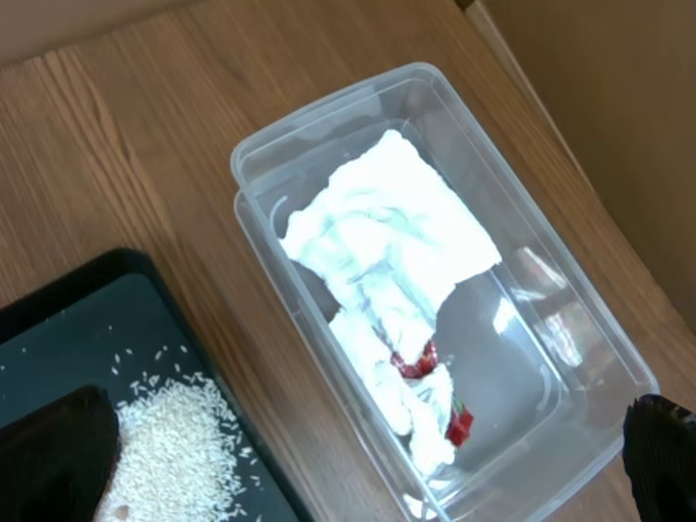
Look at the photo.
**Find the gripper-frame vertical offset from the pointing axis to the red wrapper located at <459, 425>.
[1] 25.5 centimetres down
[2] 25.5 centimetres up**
[1] 25.5 centimetres down

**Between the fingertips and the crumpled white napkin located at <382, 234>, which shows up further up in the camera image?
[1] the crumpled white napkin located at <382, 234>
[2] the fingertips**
[1] the crumpled white napkin located at <382, 234>

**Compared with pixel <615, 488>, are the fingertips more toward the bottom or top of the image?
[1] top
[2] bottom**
[1] top

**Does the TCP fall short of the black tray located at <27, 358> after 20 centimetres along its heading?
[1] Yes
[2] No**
[1] Yes

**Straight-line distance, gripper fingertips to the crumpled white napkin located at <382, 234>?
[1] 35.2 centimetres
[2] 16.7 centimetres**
[1] 35.2 centimetres

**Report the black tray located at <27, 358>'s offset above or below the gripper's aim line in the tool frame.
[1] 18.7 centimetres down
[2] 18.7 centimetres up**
[1] 18.7 centimetres down

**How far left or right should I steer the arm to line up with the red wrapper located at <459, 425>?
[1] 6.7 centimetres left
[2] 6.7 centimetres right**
[2] 6.7 centimetres right

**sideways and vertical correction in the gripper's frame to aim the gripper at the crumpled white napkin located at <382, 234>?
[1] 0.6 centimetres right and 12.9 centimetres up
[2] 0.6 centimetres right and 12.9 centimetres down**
[2] 0.6 centimetres right and 12.9 centimetres down

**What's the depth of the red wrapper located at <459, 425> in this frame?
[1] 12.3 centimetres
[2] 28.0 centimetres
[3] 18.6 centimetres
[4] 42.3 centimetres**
[4] 42.3 centimetres

